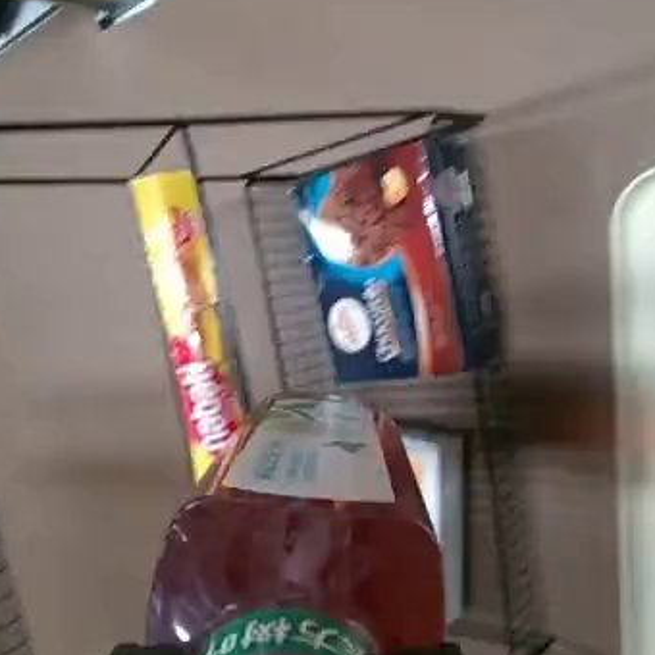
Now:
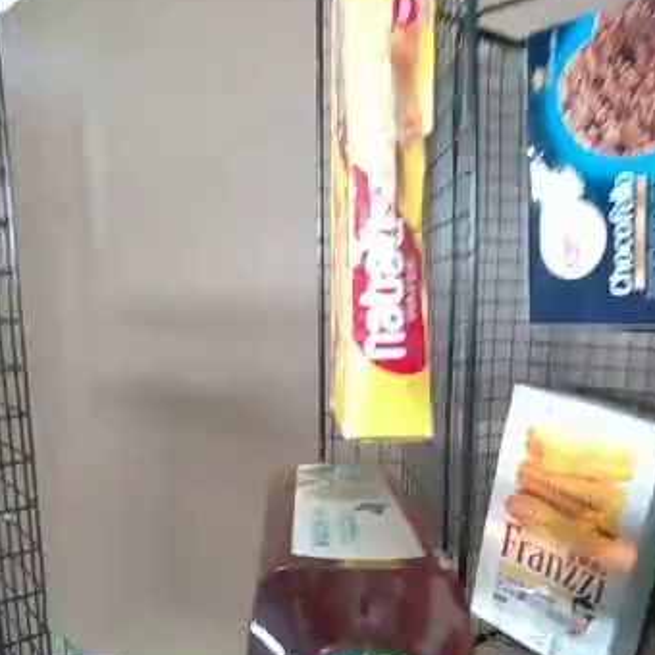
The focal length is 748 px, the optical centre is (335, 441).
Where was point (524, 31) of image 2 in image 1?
[299, 172]
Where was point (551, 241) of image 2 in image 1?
[337, 325]
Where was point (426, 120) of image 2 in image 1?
[212, 295]
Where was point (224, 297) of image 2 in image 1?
[120, 378]
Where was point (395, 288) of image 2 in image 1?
[214, 404]
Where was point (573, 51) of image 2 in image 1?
[321, 197]
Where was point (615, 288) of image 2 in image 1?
[380, 357]
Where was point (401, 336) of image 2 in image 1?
[224, 433]
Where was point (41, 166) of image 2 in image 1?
out of view
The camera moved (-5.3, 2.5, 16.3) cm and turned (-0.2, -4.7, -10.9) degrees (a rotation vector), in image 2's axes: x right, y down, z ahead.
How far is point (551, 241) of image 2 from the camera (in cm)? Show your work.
In image 1: (337, 325)
Lens distortion: small
Without the rotation = (337, 325) rotated by (0.2, 4.7, 10.9) degrees = (420, 330)
Parallax in x = 420 - 551 = -131 px
Pixels from centre = 420 - 335 = 85 px
Depth = (focal length * move right - pixels from centre * move ahead) / parallax = (748 * (-5.3) - 85 * 16.3) / (-131) = (-3964.4 - 1385.5) / (-131) = -5349.9 / (-131) = 40.8 cm
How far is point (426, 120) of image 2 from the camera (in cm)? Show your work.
In image 1: (212, 295)
Lens distortion: small
Without the rotation = (212, 295) rotated by (0.2, 4.7, 10.9) degrees = (304, 279)
Parallax in y = 279 - 120 = 159 px
Pixels from centre = 279 - 441 = -162 px
Depth = (focal length * move down - pixels from centre * move ahead) / parallax = (748 * 2.5 - (-162) * 16.3) / 159 = (1870 - (-2640.6)) / 159 = 4510.6 / 159 = 28.4 cm
